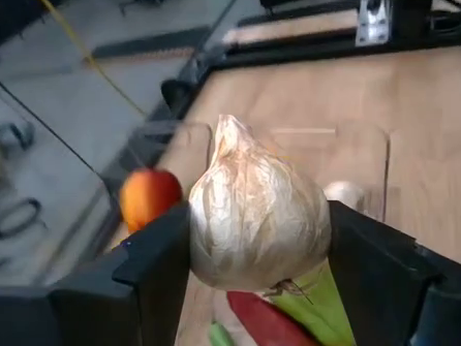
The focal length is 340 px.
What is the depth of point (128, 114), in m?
2.468
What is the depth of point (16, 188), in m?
2.251
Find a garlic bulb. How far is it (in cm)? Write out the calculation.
Pixel: (260, 222)
Edge pixels: (189, 202), (327, 202)
Size in pixels = 327 − 189 = 138 px
True size ≈ 4.2 cm
Depth = focal length × true size / size in pixels = 340 × 4.2 / 138 = 10.3 cm
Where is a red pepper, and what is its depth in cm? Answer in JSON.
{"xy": [274, 331], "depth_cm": 27.0}
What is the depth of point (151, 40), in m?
3.345
